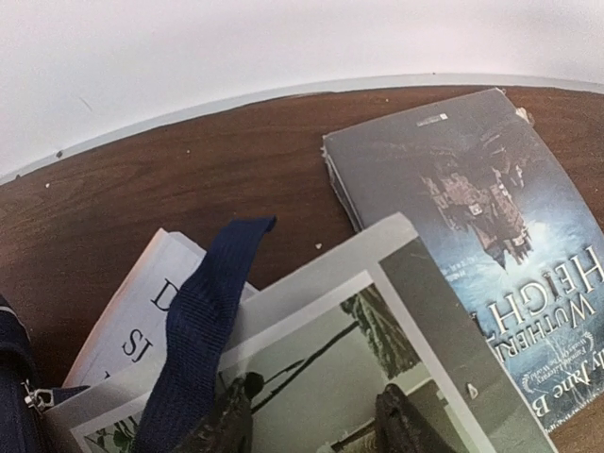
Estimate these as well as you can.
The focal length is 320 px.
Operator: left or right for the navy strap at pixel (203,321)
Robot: left
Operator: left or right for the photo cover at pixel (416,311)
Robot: right
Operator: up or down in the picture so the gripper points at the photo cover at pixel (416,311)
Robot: up
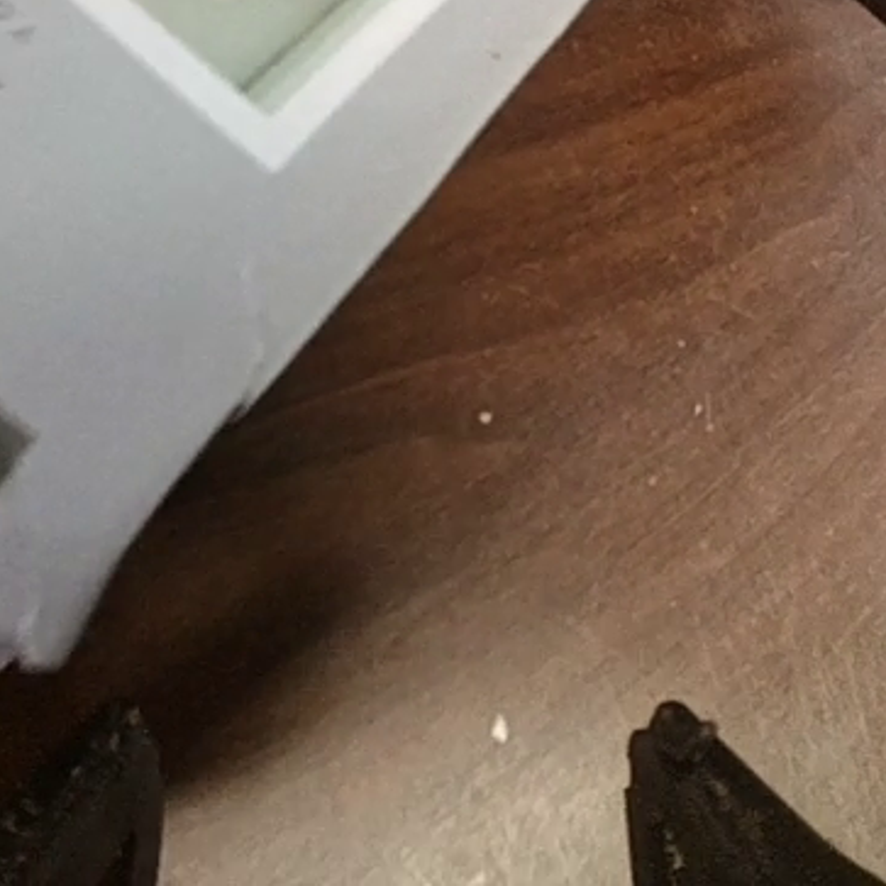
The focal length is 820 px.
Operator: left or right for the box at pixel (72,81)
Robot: left
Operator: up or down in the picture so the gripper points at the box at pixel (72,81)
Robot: up
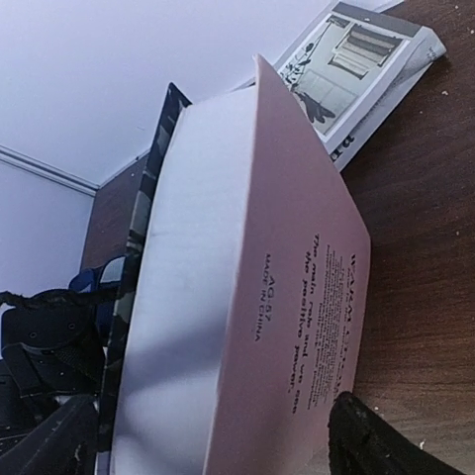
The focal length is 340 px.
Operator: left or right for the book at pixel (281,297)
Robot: right
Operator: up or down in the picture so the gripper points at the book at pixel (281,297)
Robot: up
